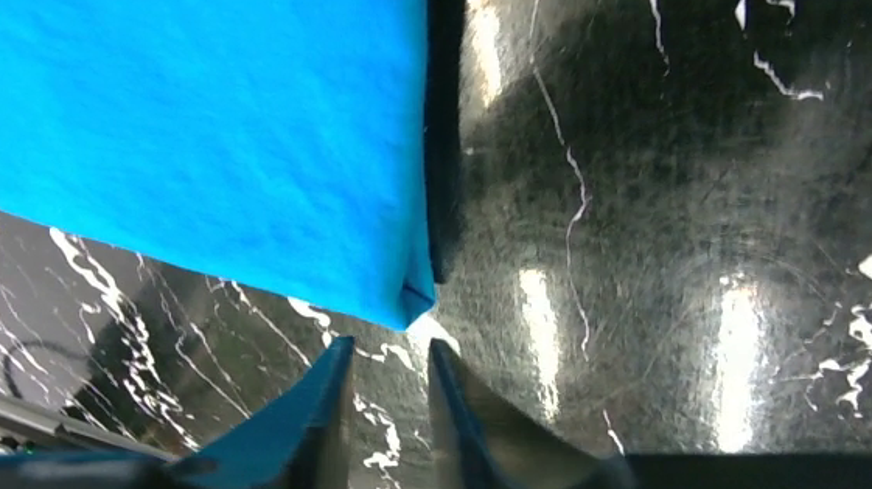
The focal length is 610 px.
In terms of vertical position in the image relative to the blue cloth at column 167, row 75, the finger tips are further down.
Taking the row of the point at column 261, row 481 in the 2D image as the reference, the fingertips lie above it.
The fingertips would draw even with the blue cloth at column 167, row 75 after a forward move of 58mm.
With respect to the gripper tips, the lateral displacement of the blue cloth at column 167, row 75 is 57mm to the left.
